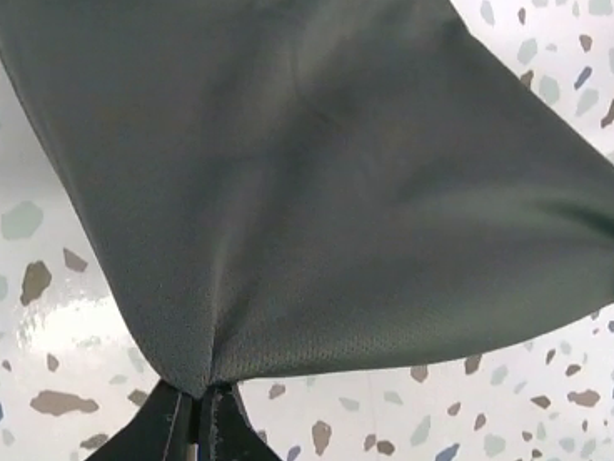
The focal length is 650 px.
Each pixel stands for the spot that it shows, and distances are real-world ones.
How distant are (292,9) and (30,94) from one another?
0.120 meters

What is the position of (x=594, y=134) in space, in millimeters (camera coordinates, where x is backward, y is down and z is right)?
(-422, -58, 175)

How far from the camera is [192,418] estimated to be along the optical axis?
10.8 centimetres

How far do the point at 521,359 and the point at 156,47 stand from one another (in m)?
0.300

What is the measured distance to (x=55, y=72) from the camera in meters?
0.228

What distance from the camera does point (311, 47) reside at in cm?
29.0

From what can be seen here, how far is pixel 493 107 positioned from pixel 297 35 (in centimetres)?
8.8

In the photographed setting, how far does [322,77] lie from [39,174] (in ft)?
0.424

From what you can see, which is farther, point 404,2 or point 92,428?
point 404,2

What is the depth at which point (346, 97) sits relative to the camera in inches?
10.92

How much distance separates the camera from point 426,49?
32.1 centimetres

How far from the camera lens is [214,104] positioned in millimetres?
252

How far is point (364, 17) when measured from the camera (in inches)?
12.36

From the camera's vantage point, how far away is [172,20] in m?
0.257

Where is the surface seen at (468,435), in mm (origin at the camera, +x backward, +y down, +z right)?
(-412, 128, 100)

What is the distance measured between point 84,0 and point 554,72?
0.276m

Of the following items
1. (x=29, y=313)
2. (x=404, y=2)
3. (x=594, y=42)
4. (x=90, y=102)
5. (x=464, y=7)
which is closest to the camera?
(x=90, y=102)

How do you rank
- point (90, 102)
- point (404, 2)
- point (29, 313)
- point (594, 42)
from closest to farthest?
point (90, 102) < point (29, 313) < point (404, 2) < point (594, 42)

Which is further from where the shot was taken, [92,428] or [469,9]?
[469,9]

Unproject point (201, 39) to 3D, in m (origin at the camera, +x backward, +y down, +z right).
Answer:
(-0.263, -0.076, -0.043)

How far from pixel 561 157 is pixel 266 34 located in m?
0.127

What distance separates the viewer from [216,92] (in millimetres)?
256

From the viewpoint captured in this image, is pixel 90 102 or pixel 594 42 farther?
pixel 594 42
